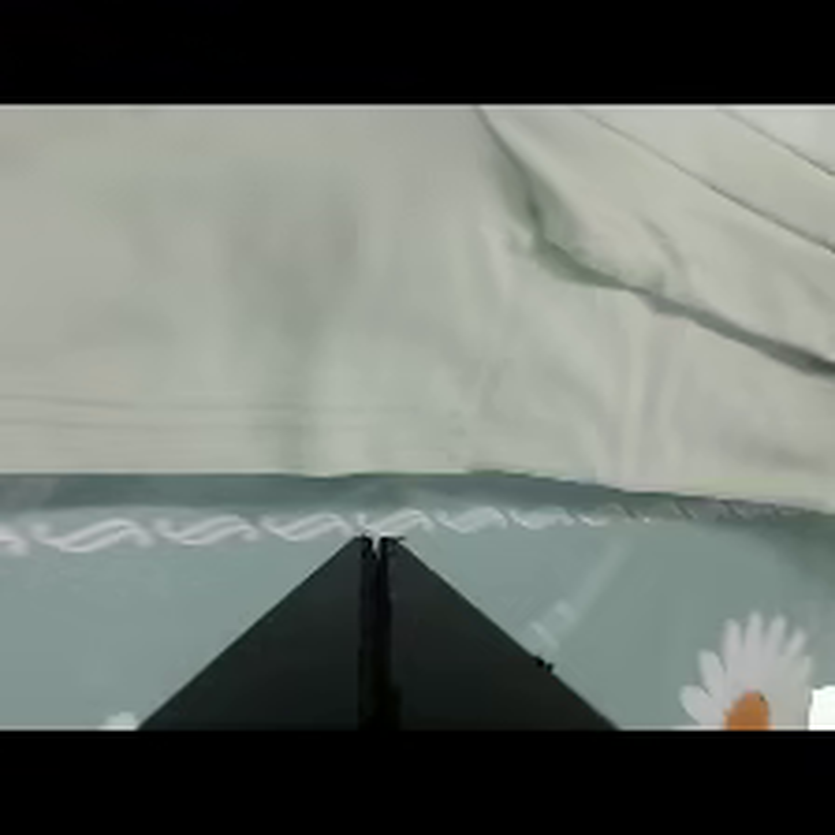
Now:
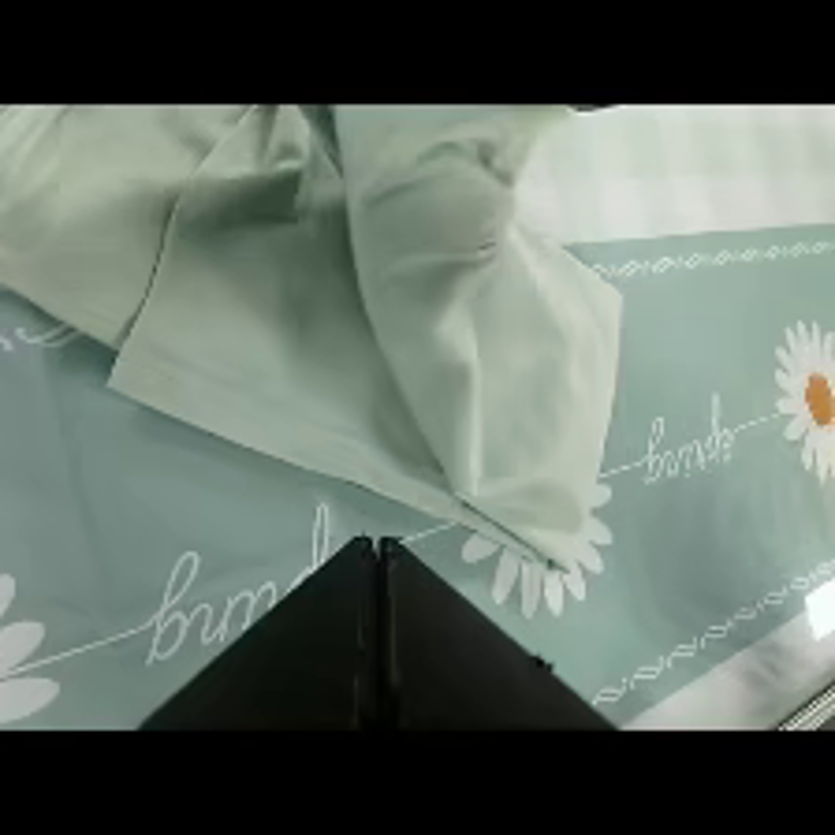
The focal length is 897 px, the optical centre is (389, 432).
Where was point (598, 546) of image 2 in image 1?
out of view
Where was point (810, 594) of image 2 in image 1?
out of view
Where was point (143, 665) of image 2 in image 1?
out of view
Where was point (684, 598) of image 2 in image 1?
out of view
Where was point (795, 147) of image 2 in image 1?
out of view
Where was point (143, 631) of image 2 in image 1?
out of view
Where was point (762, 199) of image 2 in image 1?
out of view
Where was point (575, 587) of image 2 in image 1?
out of view
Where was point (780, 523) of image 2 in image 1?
out of view
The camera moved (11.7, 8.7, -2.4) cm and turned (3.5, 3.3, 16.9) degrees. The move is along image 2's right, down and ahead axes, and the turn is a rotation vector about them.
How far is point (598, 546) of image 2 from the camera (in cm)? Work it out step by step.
In image 1: out of view, so can't triangulate
Estimated depth ≈ 49.0 cm
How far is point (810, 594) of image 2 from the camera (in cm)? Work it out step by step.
In image 1: out of view, so can't triangulate
Estimated depth ≈ 61.0 cm
